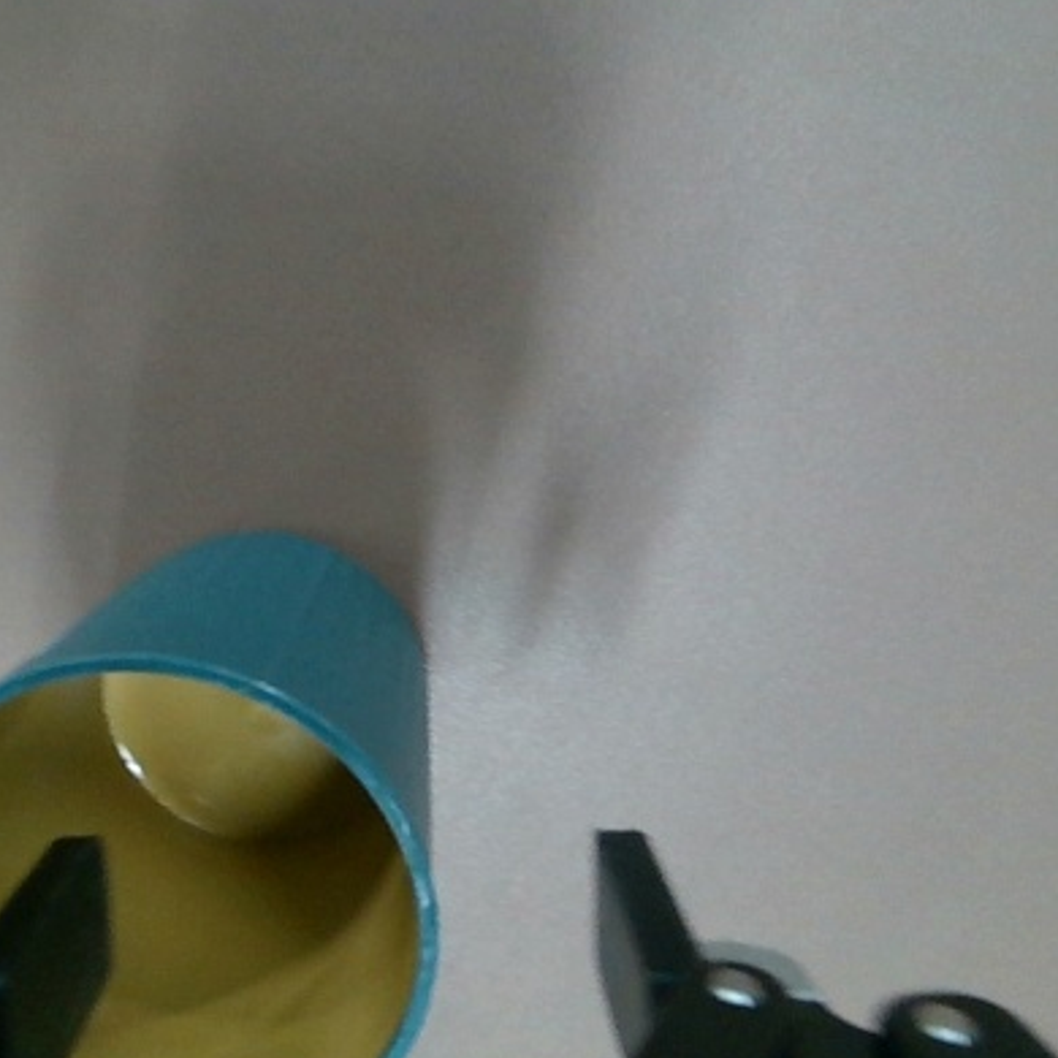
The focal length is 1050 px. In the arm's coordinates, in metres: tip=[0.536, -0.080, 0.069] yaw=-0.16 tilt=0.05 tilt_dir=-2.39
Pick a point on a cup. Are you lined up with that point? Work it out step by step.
Cup: at (223, 728)
Going straight down, the gripper lands at: (377, 712)
Error right in the picture: about -0.032 m
Error up in the picture: about 0.001 m
Picture right, in the arm's axes = (cos(yaw), sin(yaw)) = (cos(-0.16), sin(-0.16)) = (0.987, -0.159)
Picture up, in the arm's axes = (-sin(yaw), cos(yaw)) = (0.159, 0.987)
Move = error right * picture right + error up * picture up = -0.032 * (0.987, -0.159) + 0.001 * (0.159, 0.987) = (-0.031, 0.006) m
Goal = tip + move = (0.536, -0.080) + (-0.031, 0.006) = (0.505, -0.074) m
Length of the move = sqrt((-0.031)^2 + 0.006^2) = 0.032 m
Lined up (within 0.02 m)? 0.032 >= 0.02, so no
